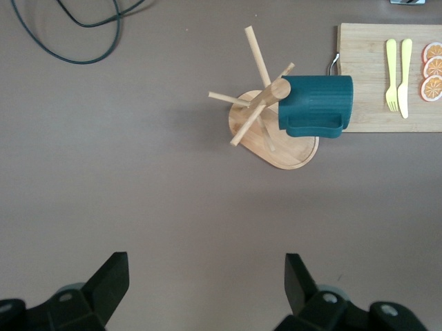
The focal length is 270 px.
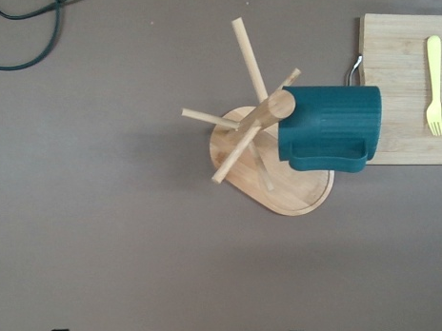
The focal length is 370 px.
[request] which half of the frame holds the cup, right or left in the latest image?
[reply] right
